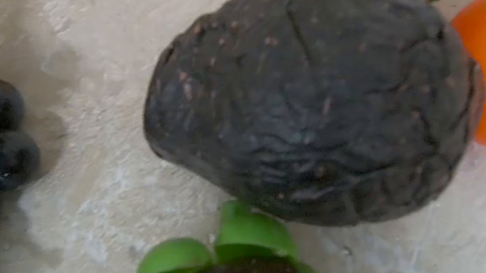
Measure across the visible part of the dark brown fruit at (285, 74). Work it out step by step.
True size ≈ 6.5 cm
Opposite edges: (191, 27), (458, 161)
Size in the image = √((458 - 191)² + (161 - 27)²) = 299 px
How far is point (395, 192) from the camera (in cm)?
7.8
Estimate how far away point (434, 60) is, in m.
0.074
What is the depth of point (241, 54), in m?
0.081
